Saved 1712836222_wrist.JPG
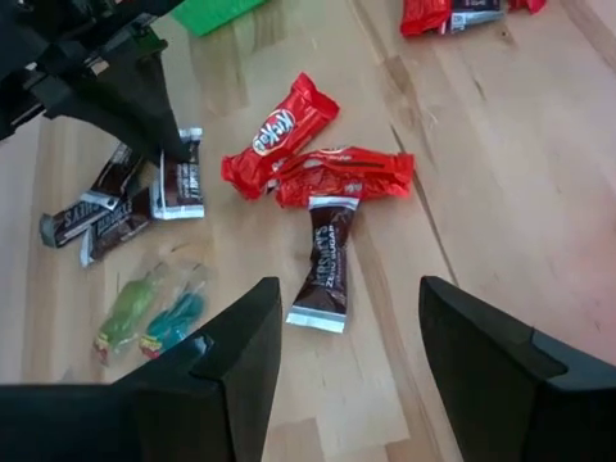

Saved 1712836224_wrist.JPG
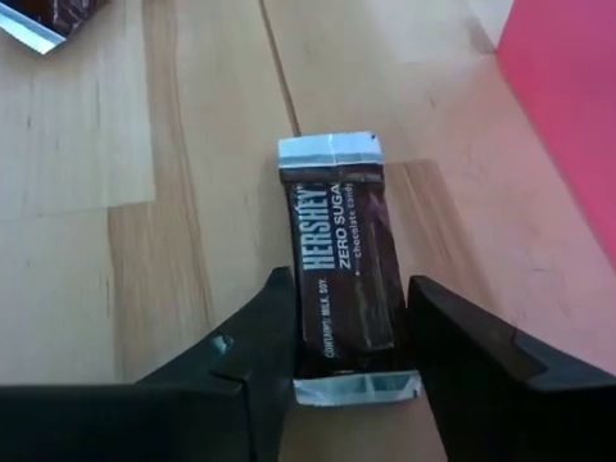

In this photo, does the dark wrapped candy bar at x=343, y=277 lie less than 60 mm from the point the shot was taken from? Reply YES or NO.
NO.
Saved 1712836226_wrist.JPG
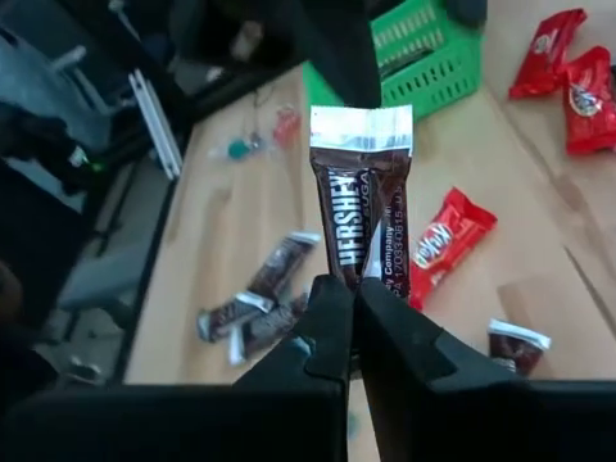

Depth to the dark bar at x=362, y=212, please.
Approx. 112 mm.
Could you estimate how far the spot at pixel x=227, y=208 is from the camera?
Approx. 449 mm.
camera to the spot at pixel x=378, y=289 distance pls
Approx. 96 mm.
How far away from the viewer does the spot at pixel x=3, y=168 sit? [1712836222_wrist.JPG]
Approx. 393 mm.
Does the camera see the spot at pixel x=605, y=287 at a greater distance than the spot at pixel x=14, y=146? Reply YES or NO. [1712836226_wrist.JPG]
NO.
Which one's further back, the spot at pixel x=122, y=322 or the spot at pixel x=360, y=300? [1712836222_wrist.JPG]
The spot at pixel x=122, y=322.
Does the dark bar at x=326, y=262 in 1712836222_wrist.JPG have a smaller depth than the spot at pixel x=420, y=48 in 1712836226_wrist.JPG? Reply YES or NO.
YES.
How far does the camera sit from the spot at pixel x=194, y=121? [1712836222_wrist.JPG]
Approx. 322 mm.
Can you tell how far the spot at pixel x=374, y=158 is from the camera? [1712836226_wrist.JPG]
Approx. 113 mm.
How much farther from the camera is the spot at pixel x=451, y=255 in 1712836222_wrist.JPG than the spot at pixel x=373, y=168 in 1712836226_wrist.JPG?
101 mm.
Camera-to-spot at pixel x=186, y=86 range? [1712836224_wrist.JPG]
Approx. 139 mm.
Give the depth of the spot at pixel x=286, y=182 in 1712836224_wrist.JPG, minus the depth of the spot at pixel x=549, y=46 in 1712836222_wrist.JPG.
-118 mm.
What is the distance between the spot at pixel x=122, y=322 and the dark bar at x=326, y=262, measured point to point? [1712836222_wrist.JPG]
Approx. 140 mm.
